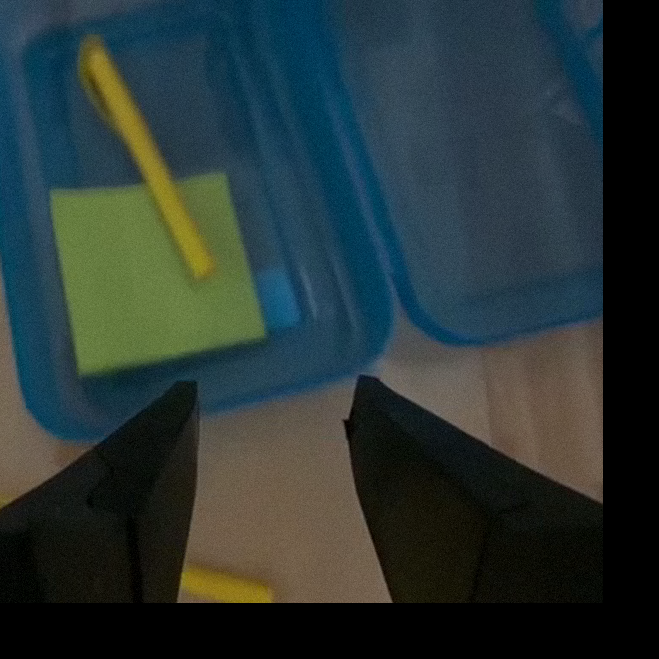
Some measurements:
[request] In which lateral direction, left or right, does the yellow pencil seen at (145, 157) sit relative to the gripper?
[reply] Left
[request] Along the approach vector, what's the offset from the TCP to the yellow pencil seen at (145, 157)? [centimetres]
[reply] About 14.8 centimeters
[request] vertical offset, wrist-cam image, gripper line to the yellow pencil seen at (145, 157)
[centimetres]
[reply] Up by 3.3 centimeters
